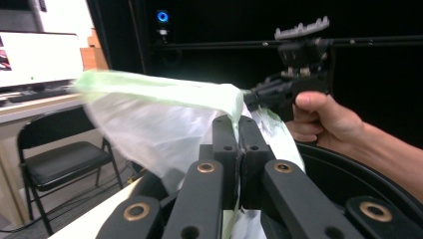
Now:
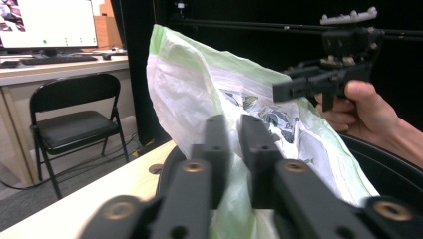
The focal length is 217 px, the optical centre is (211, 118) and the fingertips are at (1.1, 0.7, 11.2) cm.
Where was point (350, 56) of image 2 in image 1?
[307, 67]
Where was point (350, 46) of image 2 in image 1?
[303, 57]
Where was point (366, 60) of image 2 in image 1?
[323, 70]
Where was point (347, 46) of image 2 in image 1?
[300, 58]
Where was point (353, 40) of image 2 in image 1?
[304, 52]
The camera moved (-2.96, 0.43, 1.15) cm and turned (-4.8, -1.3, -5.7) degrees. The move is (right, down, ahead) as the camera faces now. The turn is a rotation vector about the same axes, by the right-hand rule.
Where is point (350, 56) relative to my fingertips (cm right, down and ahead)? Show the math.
In image 1: (307, 67)
Lens distortion: small
Corrected for the turn = (307, 67) rotated by (4.8, 1.3, 5.7) degrees = (321, 57)
Shift in x = 321 − 350 = -29 px
Pixels from centre = 321 − 211 = 110 px
Depth = (focal length × move right − pixels from centre × move ahead) / shift = (217 × (-2.96) − 110 × 1.15) / (-29) = (-642.32 − 126.5) / (-29) = -768.82 / (-29) = 26.5 cm
Right of the camera ≈ 17.3 cm
Down from the camera ≈ -7.8 cm
Offset = (right, down, depth) − fingertips = (17.3, -7.8, 26.5) − (1.1, 0.7, 11.2) = (16.2, -8.5, 15.3) cm
If I closed now, would that point be between the fingertips? no
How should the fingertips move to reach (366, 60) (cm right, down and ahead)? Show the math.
In image 1: (323, 70)
Lens distortion: small
Corrected for the turn = (323, 70) rotated by (4.8, 1.3, 5.7) degrees = (337, 62)
Shift in x = 337 − 366 = -29 px
Pixels from centre = 337 − 211 = 126 px
Depth = (focal length × move right − pixels from centre × move ahead) / shift = (217 × (-2.96) − 126 × 1.15) / (-29) = (-642.32 − 144.9) / (-29) = -787.22 / (-29) = 27.1 cm
Right of the camera ≈ 19.7 cm
Down from the camera ≈ -7.5 cm
Offset = (right, down, depth) − fingertips = (19.7, -7.5, 27.1) − (1.1, 0.7, 11.2) = (18.6, -8.2, 15.9) cm
If I closed now, would that point be between the fingertips? no
